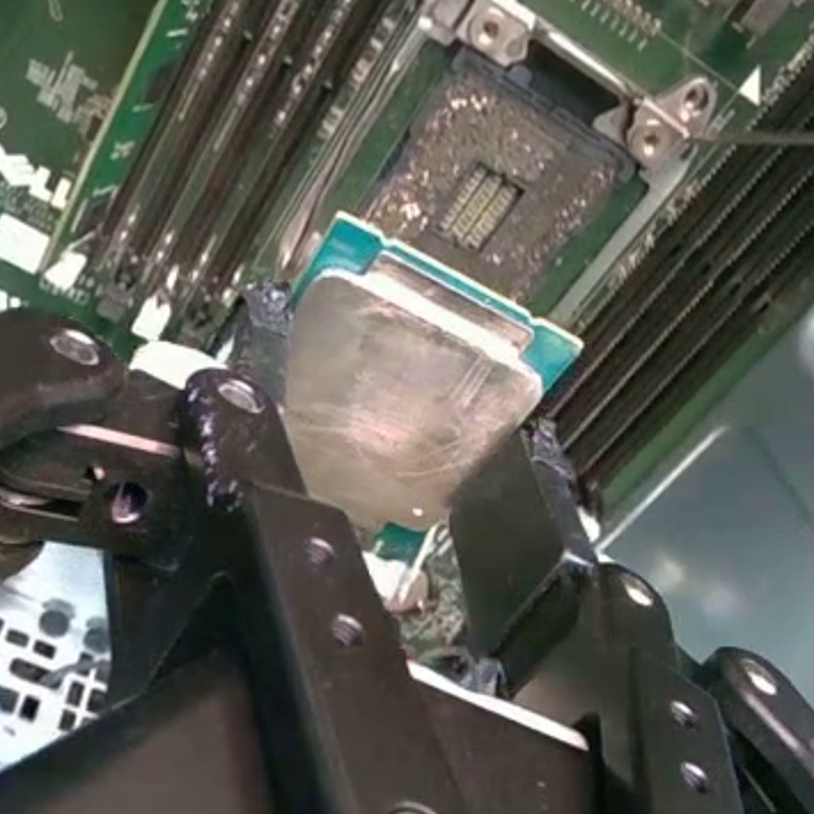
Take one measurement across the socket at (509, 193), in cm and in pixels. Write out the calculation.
True size ≈ 5.5 cm
Endpoints: (409, 130), (594, 246)
Size in the image = √((594 - 409)² + (246 - 130)²) = 218 px
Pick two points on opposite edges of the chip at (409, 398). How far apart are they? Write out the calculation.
True size ≈ 3.9 cm
Endpoints: (289, 330), (492, 446)
Size in the image = √((492 - 289)² + (446 - 330)²) = 234 px
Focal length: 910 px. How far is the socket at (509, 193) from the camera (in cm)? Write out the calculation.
Distance = focal length × true size / size in the image = 910 × 5.5 / 218 = 23.0 cm
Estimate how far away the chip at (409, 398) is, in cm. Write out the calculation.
Distance = focal length × true size / size in the image = 910 × 3.9 / 234 = 15.2 cm
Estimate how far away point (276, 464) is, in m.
0.103
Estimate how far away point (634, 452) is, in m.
0.262
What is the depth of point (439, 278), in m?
0.137
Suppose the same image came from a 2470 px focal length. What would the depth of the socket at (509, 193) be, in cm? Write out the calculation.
Distance = focal length × true size / size in the image = 2470 × 5.5 / 218 = 62.3 cm
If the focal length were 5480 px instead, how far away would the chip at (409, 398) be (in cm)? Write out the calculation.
Distance = focal length × true size / size in the image = 5480 × 3.9 / 234 = 91.3 cm
